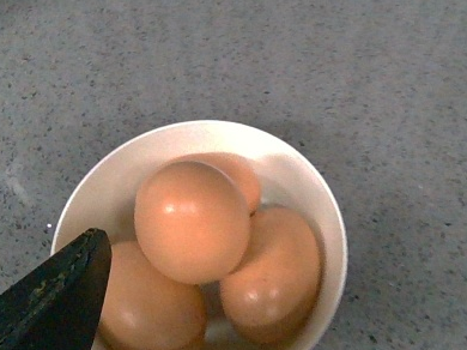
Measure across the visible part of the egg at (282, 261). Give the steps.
Real span ≈ 5.3 cm
Endpoints: (245, 337), (304, 219)
Apparent span = √((304 − 245)² + (337 − 219)²) = 132 px
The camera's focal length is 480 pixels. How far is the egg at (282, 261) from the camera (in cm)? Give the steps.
Distance from the camera = focal length × real span / apparent span = 480 × 5.3 / 132 = 19.3 cm
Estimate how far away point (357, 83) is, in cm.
29.9
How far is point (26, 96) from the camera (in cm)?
28.6
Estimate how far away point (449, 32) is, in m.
0.33
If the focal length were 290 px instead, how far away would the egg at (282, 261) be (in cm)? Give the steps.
Distance from the camera = focal length × real span / apparent span = 290 × 5.3 / 132 = 11.6 cm
